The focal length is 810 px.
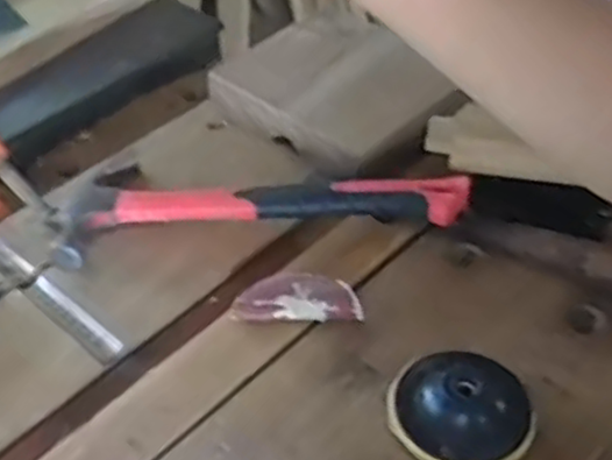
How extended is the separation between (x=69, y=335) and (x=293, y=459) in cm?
20.0

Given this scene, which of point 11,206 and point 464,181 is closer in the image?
point 464,181

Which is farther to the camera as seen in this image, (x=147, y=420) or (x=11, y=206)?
(x=11, y=206)

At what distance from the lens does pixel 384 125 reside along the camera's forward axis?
0.77 m

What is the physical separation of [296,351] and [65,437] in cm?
16.8

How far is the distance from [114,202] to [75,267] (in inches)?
2.54

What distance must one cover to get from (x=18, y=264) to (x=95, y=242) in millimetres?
65

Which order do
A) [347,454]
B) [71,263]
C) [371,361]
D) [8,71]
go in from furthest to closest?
[8,71] > [71,263] > [371,361] > [347,454]

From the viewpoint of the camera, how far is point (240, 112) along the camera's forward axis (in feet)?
2.56

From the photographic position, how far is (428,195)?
0.64 meters

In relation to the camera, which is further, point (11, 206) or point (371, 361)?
point (11, 206)

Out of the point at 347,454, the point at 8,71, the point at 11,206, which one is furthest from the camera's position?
the point at 8,71

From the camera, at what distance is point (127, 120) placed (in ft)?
3.11

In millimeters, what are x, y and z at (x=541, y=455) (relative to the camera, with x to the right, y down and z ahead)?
(150, 144, 514)

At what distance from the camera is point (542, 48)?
339 millimetres

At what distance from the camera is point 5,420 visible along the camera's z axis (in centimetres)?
54.4

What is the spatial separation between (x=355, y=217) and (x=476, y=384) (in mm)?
202

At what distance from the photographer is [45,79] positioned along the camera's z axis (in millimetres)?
1014

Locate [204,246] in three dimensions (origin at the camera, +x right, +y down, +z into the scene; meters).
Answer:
(-0.085, 0.014, 0.666)

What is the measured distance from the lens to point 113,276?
64.3cm

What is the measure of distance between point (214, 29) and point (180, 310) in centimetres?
51.9

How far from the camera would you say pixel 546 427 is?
1.729ft

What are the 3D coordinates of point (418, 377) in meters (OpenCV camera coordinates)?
(0.076, 0.101, 0.548)
